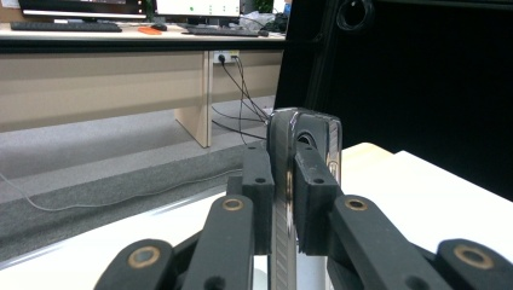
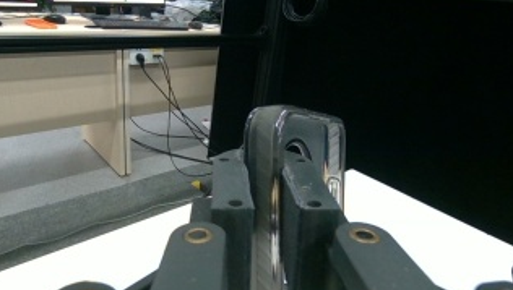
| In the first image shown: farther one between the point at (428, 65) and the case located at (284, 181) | The point at (428, 65) |
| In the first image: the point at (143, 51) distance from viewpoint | 0.93 m |
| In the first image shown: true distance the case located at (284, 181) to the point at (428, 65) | 1.25 m |
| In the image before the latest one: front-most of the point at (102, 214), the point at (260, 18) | The point at (102, 214) |
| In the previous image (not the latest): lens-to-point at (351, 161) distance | 0.63 m |
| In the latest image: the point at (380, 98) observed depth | 1.27 m |
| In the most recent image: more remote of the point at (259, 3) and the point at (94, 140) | The point at (94, 140) |
